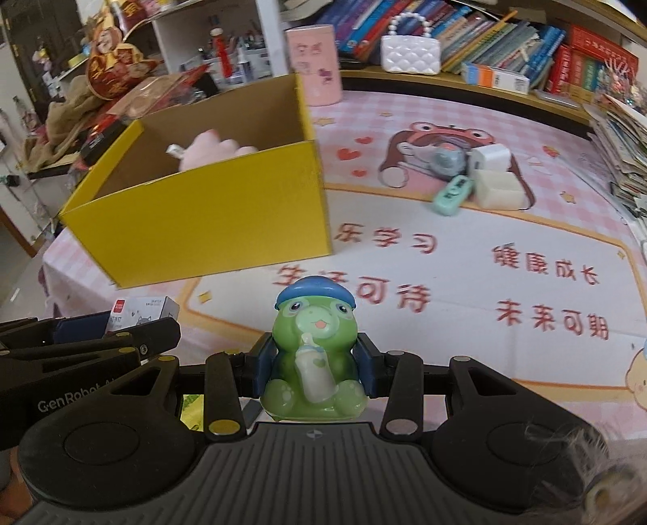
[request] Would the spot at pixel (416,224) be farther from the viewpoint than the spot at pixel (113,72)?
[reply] no
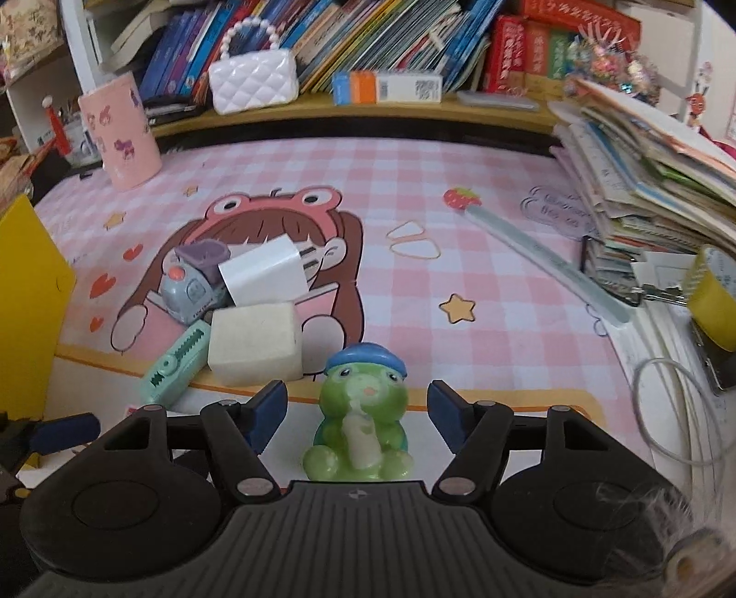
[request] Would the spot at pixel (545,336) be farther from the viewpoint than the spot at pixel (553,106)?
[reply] no
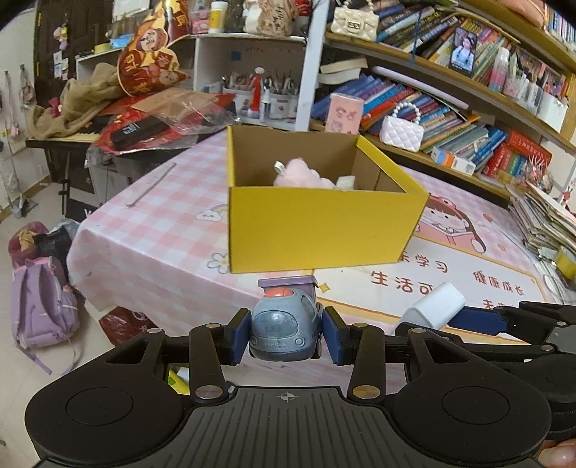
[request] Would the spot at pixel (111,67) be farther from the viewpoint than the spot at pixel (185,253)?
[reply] yes
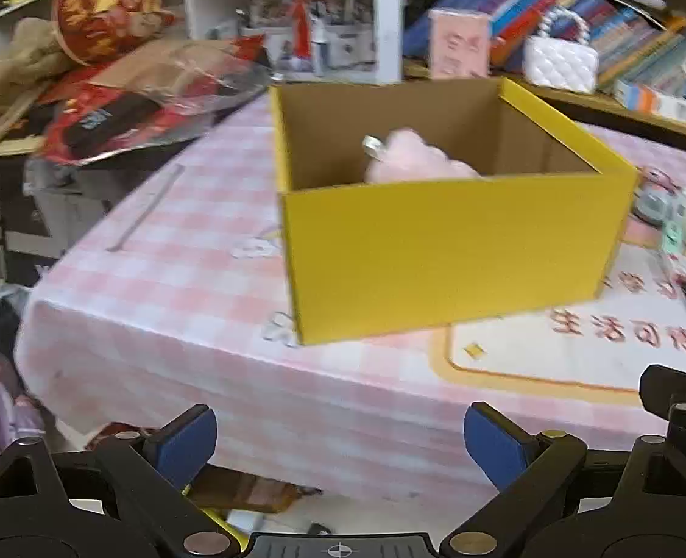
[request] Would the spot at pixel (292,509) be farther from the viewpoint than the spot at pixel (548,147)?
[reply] yes
